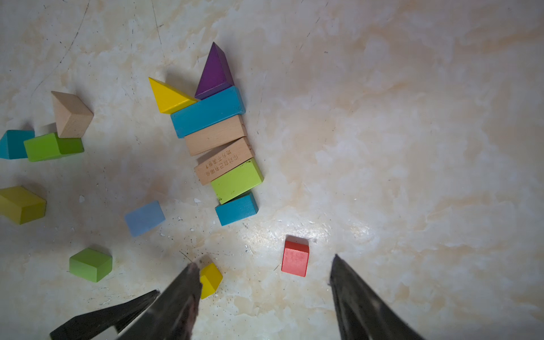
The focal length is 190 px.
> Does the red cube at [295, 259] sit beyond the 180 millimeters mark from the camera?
Yes
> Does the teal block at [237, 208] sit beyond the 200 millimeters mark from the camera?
Yes
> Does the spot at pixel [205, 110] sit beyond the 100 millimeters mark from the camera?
Yes
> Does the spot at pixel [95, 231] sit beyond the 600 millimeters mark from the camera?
No
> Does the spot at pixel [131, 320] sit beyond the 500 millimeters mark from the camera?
No
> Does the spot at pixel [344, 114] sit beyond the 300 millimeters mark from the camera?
No
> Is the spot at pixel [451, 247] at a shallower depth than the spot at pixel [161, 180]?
Yes
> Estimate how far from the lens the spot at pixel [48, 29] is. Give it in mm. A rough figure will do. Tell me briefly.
273 millimeters or so.
